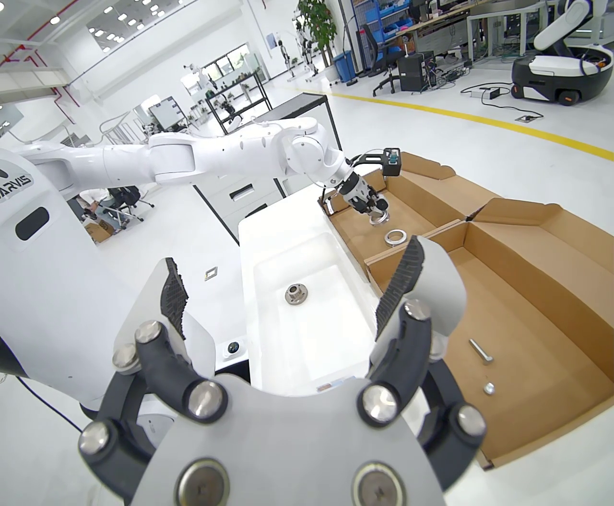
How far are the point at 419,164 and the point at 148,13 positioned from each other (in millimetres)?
6906

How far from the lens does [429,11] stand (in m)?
2.845

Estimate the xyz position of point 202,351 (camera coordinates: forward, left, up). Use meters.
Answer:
(0.532, 0.214, -0.247)

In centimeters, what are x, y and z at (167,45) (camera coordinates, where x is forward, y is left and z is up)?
(480.1, 277.3, 434.8)

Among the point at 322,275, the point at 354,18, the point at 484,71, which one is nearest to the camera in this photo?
the point at 322,275

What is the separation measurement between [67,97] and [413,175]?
7.695 metres

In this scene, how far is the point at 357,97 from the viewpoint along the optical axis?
3.857 metres

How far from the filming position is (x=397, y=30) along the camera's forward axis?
347.9 centimetres

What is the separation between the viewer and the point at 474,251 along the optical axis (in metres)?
0.439

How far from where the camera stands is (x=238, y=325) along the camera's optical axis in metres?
1.425

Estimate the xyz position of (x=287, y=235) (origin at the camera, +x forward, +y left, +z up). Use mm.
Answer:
(746, 28, 31)

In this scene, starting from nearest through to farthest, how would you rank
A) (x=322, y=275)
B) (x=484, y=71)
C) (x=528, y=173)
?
(x=322, y=275) < (x=528, y=173) < (x=484, y=71)

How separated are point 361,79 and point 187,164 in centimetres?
528.6

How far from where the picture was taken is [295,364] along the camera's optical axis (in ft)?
1.430

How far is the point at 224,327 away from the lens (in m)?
1.456

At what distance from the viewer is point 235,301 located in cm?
158.8

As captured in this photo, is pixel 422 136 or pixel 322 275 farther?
pixel 422 136

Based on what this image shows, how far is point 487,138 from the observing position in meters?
1.773

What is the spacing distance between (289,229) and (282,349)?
0.394 meters

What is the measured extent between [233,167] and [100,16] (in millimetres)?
7224

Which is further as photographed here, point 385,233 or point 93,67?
point 93,67

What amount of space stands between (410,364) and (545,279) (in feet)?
1.368
